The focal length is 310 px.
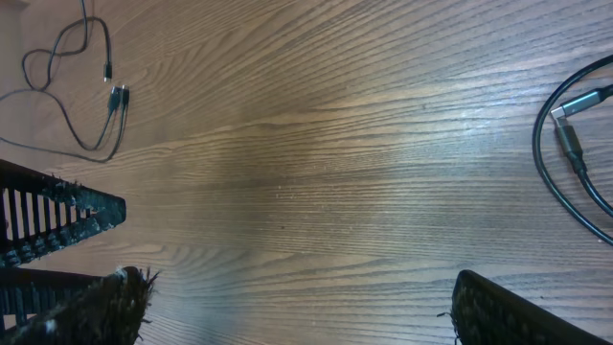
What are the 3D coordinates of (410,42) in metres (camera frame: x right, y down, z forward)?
(0.098, -0.118, 0.284)

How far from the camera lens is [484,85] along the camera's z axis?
0.26 metres

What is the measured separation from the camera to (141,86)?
50.0cm

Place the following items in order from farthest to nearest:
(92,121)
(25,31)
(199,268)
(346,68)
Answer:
(25,31), (92,121), (199,268), (346,68)

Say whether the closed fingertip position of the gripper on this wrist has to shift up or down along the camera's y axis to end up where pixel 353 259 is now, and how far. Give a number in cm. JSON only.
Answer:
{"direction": "down", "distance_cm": 5.8}

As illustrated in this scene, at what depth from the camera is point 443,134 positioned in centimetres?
27.5

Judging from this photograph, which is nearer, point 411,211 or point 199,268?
point 411,211

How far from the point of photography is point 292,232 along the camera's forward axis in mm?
365

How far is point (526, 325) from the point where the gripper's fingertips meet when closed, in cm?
5.6

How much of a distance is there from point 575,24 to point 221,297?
472 mm

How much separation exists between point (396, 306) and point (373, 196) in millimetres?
111

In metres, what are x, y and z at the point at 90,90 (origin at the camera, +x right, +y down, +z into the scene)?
(-0.403, -0.152, 0.582)

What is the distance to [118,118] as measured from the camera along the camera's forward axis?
0.54 meters

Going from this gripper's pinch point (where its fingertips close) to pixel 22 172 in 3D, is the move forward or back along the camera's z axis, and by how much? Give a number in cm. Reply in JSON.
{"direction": "forward", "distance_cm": 6.5}

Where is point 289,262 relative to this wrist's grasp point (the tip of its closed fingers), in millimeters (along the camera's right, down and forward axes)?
(-16, 73, 275)

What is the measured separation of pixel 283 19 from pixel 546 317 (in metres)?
0.36

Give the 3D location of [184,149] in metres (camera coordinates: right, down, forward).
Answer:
(-0.175, -0.031, 0.454)

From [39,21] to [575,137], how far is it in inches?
37.30

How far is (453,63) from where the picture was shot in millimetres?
267

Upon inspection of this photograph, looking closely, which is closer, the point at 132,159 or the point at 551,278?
the point at 551,278

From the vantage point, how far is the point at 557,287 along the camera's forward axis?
240 millimetres

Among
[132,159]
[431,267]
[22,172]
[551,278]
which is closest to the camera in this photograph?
[22,172]

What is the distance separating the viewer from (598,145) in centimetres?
22.2

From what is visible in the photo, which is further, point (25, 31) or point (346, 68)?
point (25, 31)

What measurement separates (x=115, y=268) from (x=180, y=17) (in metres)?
0.46

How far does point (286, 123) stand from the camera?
14.15 inches

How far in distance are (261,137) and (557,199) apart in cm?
29.2
